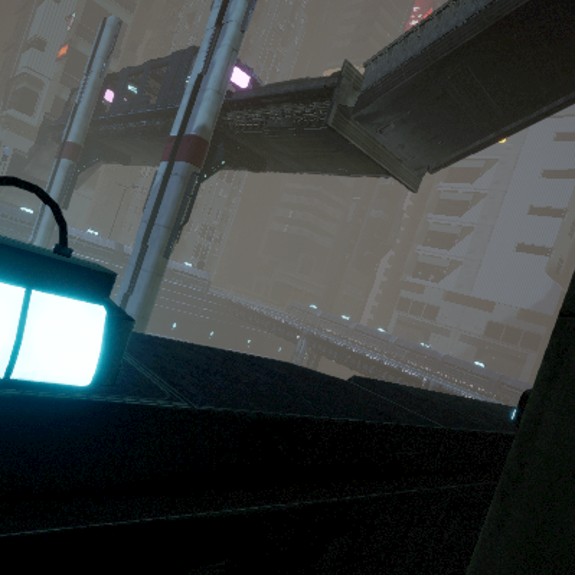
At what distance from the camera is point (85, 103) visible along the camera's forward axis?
1063 inches

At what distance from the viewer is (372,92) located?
14.0 metres

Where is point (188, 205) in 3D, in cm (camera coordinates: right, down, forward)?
(-392, -317, 1756)

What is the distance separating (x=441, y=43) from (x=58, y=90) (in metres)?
52.9

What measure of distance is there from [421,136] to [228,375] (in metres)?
14.8

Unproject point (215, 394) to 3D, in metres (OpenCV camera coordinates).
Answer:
(-0.34, 0.49, 2.07)

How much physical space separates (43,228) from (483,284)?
223 ft

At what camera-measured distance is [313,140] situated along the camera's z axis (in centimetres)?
1672

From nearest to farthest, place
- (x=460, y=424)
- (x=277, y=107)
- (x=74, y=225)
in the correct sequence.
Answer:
(x=460, y=424) < (x=277, y=107) < (x=74, y=225)

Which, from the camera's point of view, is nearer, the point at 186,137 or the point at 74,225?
the point at 186,137

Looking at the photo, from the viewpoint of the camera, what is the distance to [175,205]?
1711 centimetres

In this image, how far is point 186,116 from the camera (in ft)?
58.0

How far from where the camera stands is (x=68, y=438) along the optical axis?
144 centimetres

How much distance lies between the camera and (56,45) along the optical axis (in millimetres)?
53291

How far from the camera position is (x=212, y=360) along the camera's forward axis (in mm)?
2800

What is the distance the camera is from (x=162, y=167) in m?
18.2

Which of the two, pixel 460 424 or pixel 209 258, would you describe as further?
pixel 209 258

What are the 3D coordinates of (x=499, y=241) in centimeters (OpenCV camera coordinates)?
(3325, -730, 7721)

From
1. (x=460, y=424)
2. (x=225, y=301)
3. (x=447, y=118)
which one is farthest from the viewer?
(x=225, y=301)

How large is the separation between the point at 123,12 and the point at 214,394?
6651 cm

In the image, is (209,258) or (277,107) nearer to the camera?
(277,107)

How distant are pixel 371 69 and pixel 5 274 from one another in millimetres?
15039

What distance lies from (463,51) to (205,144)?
9097 millimetres
